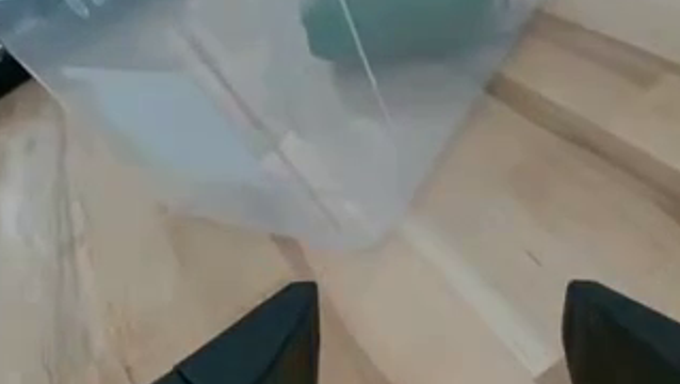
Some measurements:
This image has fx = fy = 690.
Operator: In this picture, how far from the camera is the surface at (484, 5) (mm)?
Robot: 302
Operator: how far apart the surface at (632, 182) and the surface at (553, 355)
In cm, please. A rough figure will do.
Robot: 7
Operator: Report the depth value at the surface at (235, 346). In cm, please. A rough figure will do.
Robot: 8
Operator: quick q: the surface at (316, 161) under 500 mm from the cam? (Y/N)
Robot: Y.
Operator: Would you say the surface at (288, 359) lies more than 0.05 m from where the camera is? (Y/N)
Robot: Y.
